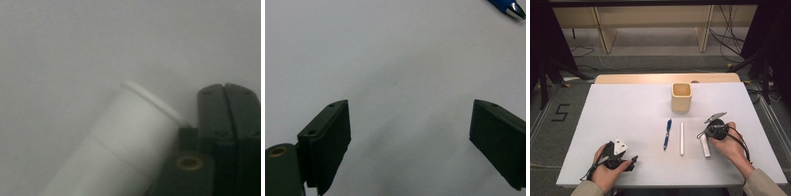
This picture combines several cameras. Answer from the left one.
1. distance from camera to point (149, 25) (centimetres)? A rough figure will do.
12cm, roughly.
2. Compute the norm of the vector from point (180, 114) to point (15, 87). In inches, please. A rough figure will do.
About 2in, straight-line.
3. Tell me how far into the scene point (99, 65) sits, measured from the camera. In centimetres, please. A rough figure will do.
About 12cm.
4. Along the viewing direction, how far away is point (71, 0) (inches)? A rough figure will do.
Depth: 5in.
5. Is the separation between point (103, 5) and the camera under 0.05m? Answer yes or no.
No
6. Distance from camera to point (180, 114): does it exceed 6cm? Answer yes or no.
Yes
